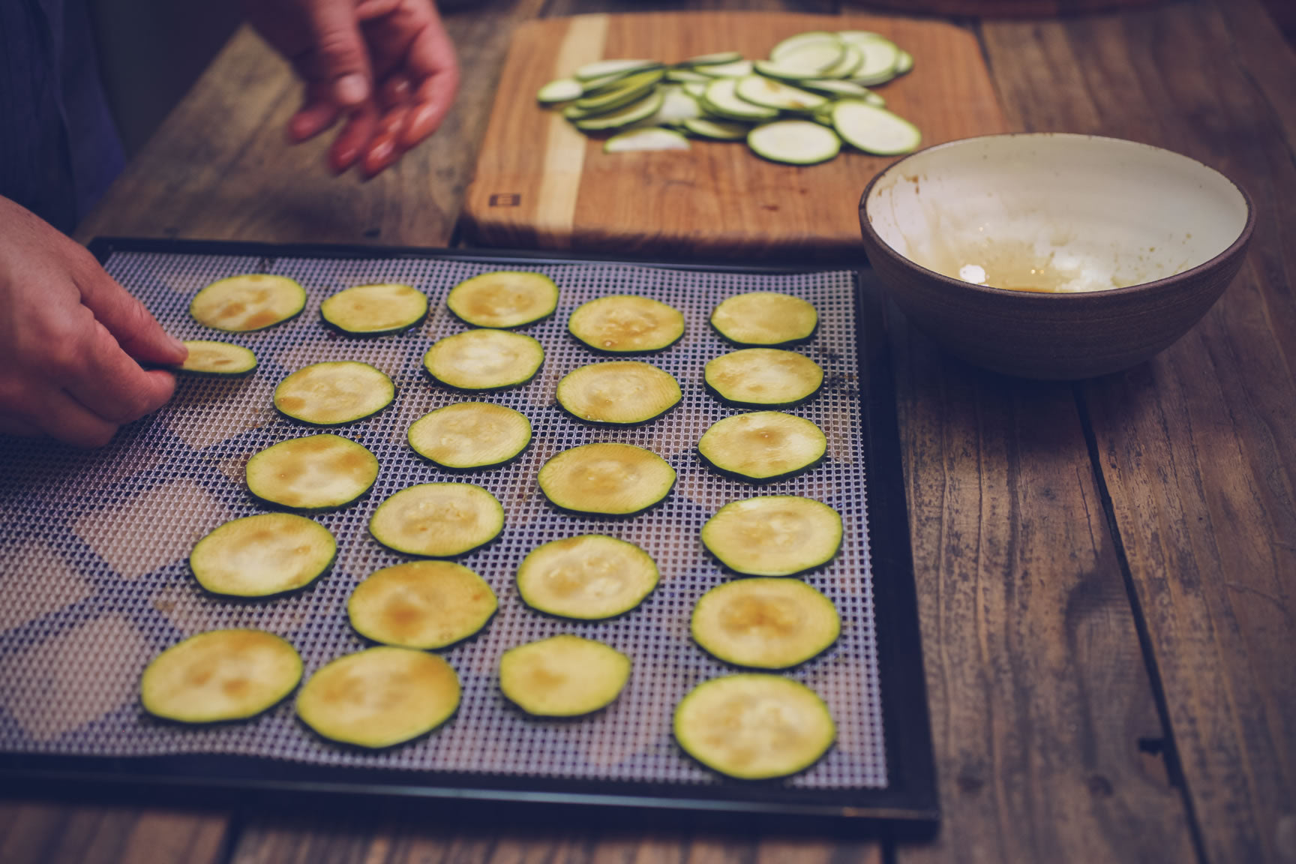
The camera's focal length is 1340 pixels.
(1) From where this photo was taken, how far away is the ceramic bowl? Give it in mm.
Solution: ~639 mm
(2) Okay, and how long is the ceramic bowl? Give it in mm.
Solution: ~175 mm
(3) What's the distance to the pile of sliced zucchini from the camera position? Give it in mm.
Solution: ~786 mm
